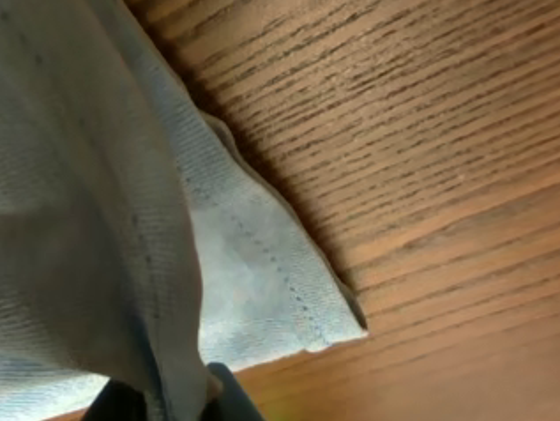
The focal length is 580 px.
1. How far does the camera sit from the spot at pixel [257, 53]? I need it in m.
0.091 m
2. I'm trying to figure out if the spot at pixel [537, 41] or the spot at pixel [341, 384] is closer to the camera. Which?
the spot at pixel [537, 41]
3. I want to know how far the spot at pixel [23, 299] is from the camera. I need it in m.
0.107 m
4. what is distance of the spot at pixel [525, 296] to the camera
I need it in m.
0.158 m
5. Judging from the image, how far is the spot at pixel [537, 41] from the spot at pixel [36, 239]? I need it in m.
0.091 m
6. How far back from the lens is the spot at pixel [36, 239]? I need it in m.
0.100 m
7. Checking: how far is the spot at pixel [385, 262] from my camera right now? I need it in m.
0.139 m
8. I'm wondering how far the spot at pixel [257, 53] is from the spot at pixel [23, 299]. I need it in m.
0.065 m
